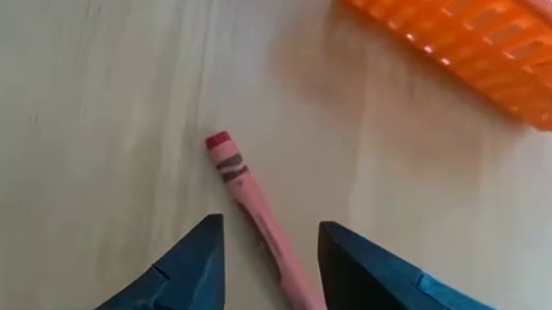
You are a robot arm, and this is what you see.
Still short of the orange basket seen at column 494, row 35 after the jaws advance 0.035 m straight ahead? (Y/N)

N

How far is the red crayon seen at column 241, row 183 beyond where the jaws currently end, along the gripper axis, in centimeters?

2.7 cm

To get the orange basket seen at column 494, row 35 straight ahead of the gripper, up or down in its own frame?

up

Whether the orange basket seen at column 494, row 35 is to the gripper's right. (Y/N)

Y

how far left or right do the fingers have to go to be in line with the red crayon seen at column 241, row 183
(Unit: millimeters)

11 mm left

